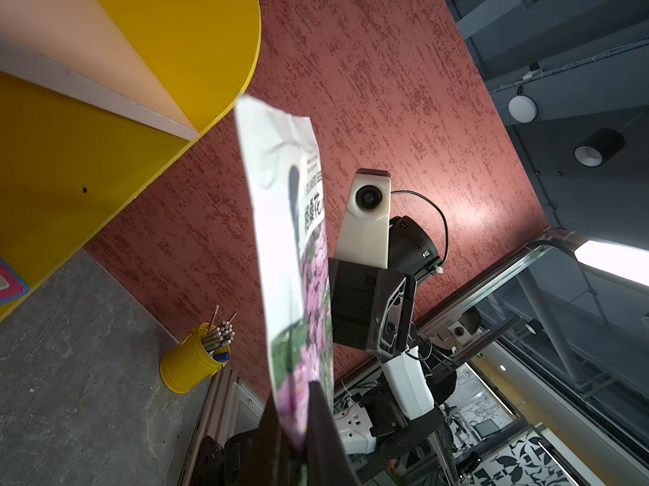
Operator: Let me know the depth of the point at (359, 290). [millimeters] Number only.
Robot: 235
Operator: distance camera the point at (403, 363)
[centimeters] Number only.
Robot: 39.1
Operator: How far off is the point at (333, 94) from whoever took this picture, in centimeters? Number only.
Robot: 62.2
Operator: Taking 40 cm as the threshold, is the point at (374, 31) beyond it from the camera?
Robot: Yep.
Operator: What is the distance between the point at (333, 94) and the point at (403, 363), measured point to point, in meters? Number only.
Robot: 0.532
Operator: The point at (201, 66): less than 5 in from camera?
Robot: Nope.
